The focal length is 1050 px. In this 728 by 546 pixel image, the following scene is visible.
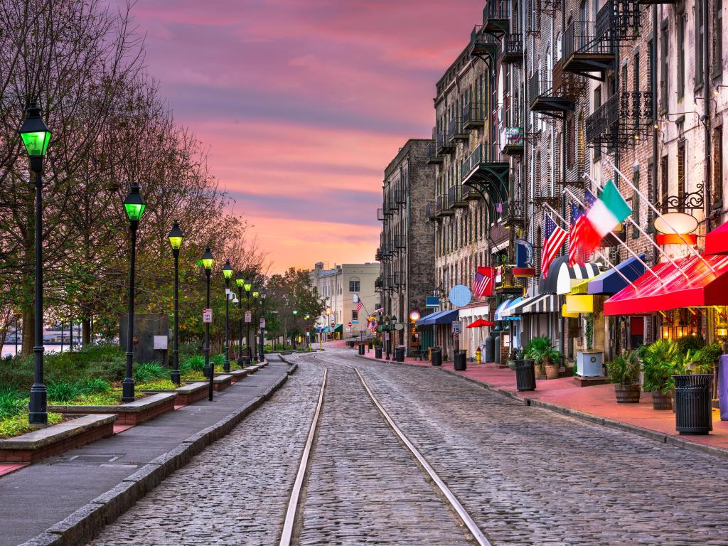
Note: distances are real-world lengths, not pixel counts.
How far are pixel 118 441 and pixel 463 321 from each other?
55.0 meters

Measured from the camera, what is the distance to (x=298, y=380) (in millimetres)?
46125

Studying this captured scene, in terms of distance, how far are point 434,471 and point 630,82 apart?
22.4m

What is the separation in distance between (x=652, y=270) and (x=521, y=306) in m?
20.3

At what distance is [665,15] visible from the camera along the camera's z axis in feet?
96.8

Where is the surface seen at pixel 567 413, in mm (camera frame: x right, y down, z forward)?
(4828, 3328, 25000)

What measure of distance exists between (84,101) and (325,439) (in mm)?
12852

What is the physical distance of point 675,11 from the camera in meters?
28.6

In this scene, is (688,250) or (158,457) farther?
(688,250)

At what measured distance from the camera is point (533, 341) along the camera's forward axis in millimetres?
43375

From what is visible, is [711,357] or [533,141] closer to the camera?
[711,357]

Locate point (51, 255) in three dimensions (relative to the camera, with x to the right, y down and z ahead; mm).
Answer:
(-7008, -391, 23656)

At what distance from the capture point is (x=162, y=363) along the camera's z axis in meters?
41.4

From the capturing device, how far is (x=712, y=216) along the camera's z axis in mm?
25188

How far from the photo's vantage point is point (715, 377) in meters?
24.7

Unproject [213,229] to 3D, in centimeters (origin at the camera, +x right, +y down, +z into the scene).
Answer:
(-711, -203, 4984)

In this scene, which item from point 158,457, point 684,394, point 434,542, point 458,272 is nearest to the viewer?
point 434,542

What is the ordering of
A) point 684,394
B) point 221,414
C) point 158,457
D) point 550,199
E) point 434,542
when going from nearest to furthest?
1. point 434,542
2. point 158,457
3. point 684,394
4. point 221,414
5. point 550,199

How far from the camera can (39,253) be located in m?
15.6

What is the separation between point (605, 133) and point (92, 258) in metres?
16.6

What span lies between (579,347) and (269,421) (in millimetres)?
20353

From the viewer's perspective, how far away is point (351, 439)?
19.0 meters

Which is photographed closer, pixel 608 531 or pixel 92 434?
pixel 608 531
